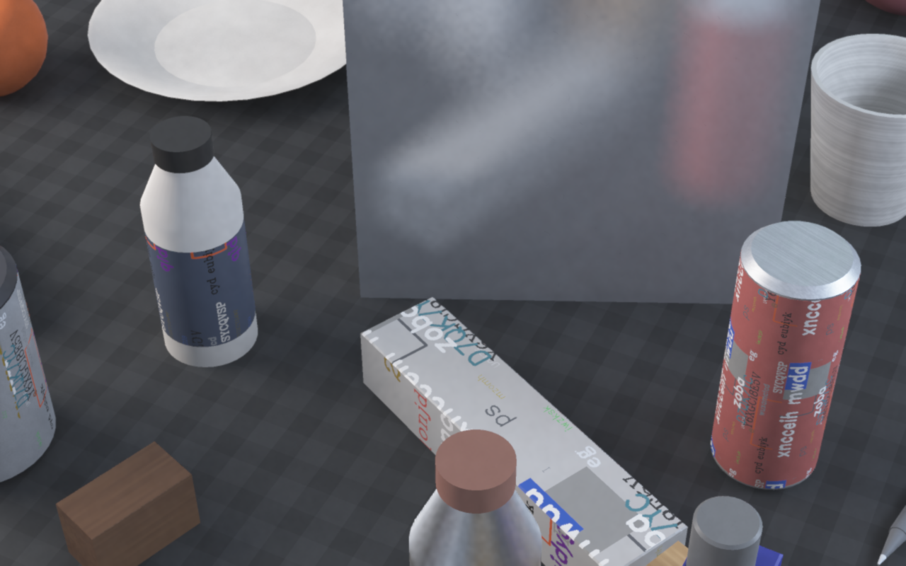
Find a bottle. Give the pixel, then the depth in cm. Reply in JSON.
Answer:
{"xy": [197, 247], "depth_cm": 76.1}

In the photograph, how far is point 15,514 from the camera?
0.740m

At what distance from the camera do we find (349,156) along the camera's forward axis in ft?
3.138

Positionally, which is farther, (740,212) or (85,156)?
(85,156)

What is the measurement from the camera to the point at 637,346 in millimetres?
826

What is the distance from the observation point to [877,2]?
1.058 meters

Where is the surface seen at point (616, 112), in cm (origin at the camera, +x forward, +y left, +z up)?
(76.8, -8.3, 8.6)

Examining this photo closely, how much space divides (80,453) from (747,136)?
14.78 inches

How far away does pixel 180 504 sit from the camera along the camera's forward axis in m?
0.717

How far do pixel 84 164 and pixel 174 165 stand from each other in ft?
0.764

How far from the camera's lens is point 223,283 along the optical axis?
0.782 meters

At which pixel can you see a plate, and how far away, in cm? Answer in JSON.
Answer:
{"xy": [219, 45], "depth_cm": 104.5}

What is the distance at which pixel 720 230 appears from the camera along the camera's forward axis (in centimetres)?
81.7

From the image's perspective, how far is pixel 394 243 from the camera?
830mm

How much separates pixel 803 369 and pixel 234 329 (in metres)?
0.299

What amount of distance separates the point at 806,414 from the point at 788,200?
240 mm

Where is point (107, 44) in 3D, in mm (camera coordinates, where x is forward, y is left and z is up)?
(1021, 232, 160)

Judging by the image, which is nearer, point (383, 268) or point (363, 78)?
point (363, 78)

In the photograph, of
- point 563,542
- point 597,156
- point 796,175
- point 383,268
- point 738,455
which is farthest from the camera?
point 796,175
